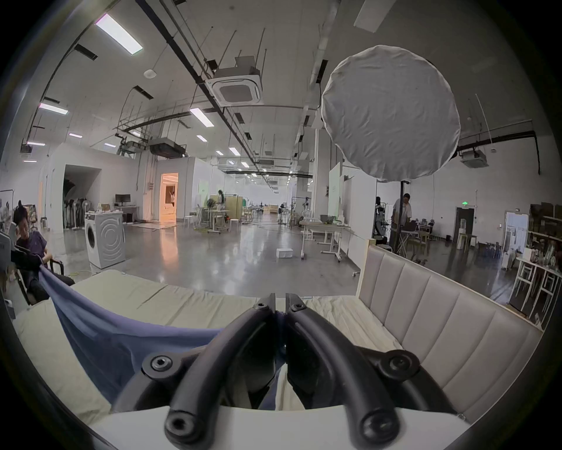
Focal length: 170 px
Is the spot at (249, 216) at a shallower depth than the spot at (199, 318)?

no

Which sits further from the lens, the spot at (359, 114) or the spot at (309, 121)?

the spot at (309, 121)

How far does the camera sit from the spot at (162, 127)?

4.98 metres

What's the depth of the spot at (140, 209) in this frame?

5.46 metres

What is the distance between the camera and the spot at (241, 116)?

5.95 metres

